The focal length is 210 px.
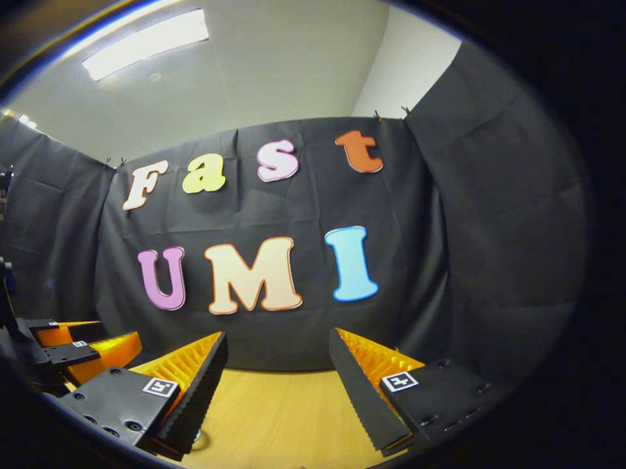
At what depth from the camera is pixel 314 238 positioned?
0.75 m

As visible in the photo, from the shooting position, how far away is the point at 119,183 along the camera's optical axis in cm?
75.5

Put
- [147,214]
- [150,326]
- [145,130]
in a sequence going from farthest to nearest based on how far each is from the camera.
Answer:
[145,130] > [147,214] > [150,326]

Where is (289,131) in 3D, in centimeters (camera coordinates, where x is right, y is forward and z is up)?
(-9.8, 92.6, 59.0)

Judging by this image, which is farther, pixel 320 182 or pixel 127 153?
pixel 127 153

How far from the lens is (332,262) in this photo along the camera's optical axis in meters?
0.72

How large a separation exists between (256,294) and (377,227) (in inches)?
20.78

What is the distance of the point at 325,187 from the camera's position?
810 mm

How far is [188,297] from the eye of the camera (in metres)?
0.65

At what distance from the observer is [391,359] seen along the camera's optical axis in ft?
0.30

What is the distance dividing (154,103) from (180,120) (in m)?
0.42

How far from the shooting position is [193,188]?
2.527ft

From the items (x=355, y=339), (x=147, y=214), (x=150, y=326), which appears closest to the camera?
(x=355, y=339)

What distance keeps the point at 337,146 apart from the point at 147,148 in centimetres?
241.3

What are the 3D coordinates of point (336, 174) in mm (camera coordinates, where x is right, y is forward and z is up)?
(106, 832, 283)

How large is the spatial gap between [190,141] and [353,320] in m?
1.24

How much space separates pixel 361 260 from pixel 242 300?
1.492ft

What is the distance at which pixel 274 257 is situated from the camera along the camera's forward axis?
717 mm

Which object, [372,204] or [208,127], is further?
[208,127]

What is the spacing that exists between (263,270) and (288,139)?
0.69 m

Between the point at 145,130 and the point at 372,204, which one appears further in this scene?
the point at 145,130

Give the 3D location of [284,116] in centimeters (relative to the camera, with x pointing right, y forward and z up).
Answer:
(-26.1, 203.3, 154.1)

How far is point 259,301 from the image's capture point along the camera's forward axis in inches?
26.50
